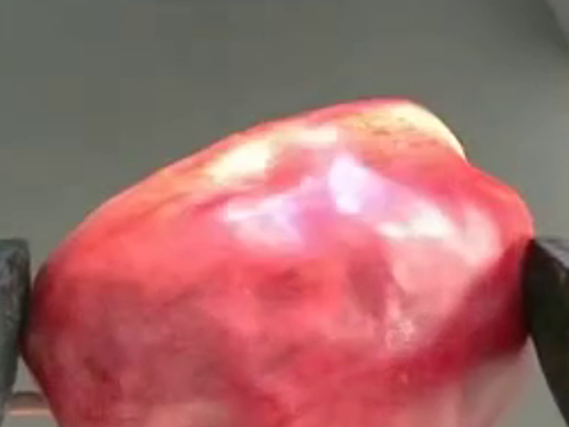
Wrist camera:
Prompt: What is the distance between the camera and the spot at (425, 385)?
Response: 94 millimeters

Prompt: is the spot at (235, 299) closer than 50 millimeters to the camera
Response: no

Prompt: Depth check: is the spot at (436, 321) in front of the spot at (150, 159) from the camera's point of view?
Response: yes

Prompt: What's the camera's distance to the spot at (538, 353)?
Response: 107 millimeters

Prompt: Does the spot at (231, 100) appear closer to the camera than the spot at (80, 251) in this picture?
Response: no

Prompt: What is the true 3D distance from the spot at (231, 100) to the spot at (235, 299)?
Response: 157 millimeters

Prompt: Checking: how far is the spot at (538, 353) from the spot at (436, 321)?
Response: 22 millimeters

